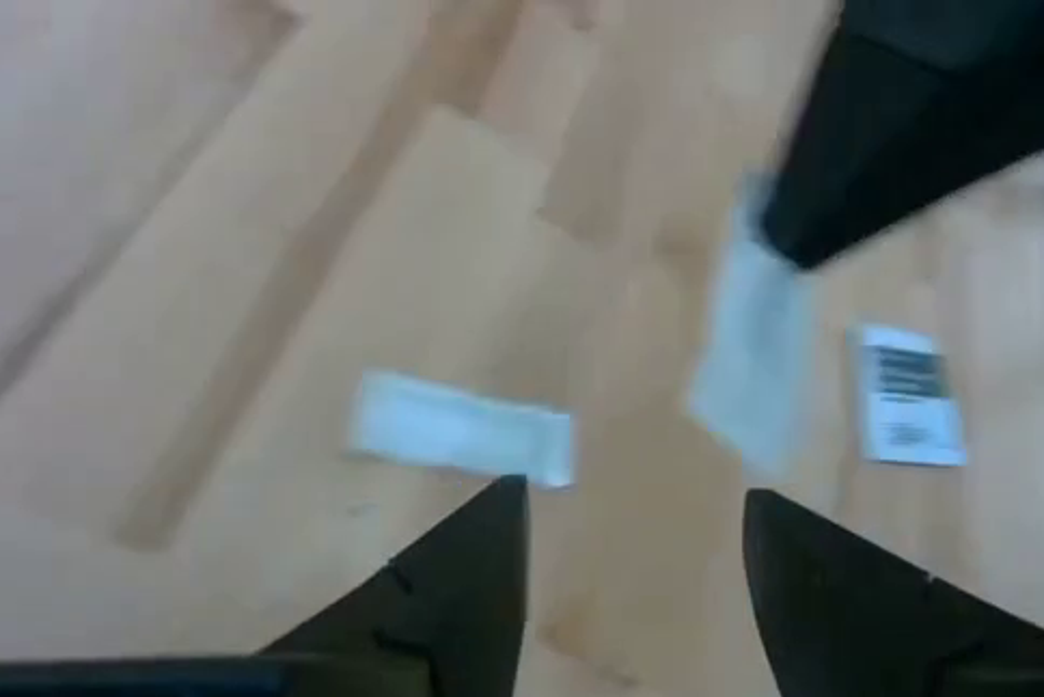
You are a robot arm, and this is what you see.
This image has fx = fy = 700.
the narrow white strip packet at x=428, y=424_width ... 0.8 inches.
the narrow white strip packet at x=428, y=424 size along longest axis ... 2.5 inches.
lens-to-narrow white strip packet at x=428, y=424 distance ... 7.3 inches.
